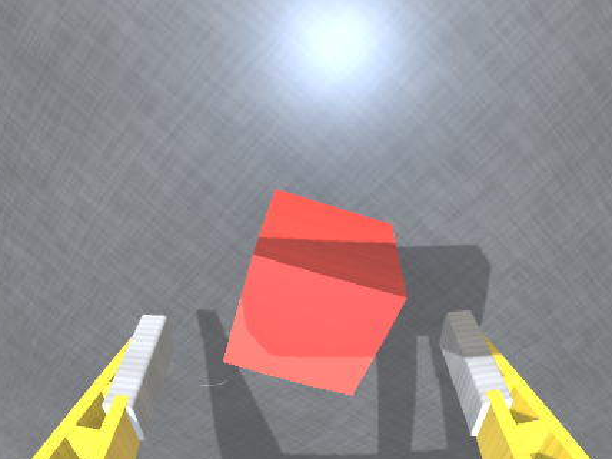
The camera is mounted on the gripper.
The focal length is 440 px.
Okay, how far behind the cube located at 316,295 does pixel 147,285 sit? Approximately 2.0 inches.
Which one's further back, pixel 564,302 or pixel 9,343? Pixel 9,343.
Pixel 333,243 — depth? Approximately 4.4 inches.
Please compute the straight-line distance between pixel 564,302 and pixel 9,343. Approximately 9.9 inches.
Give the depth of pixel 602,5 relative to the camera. Approximately 3.7 inches.
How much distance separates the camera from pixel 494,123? Approximately 4.6 inches.
